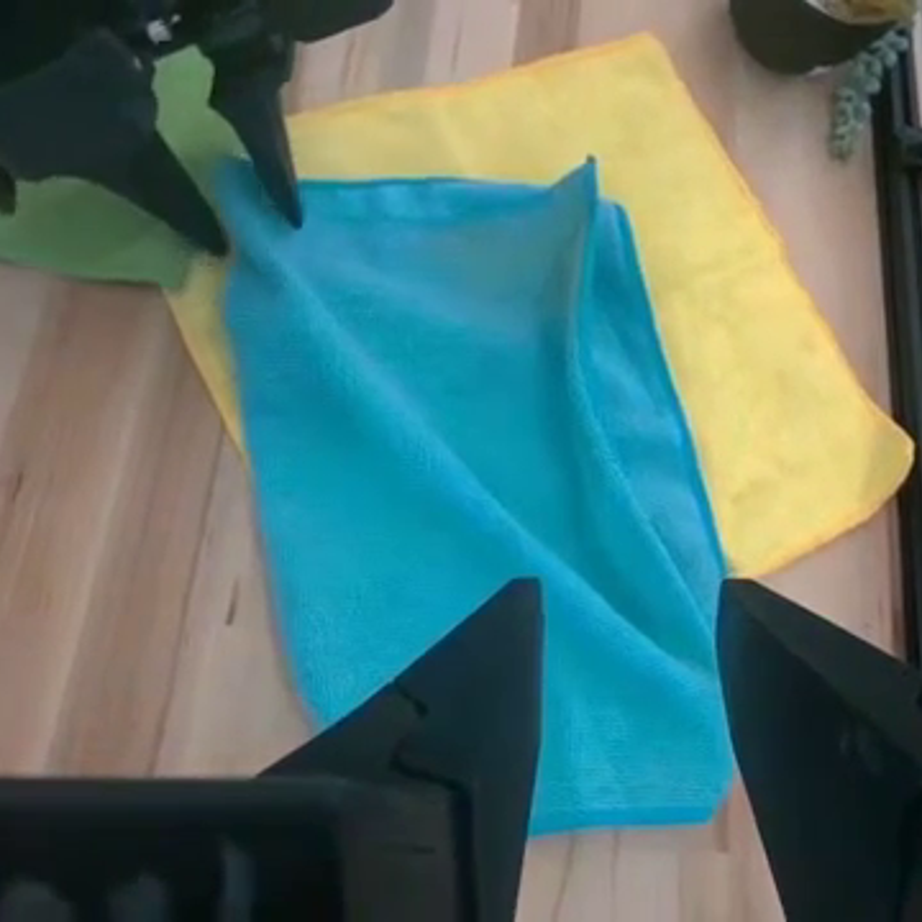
Q: In 3D, how far are the fingertips from the green towel at (78,234), in inches?
A: 12.9 inches.
Q: Tell me the sideways distance I'd have to cover to line up with the turquoise towel at (472,452). (in inches)
A: Left 1.8 inches.
Q: State whether the yellow towel at (800,446) appears left or right of the gripper.
A: Right.
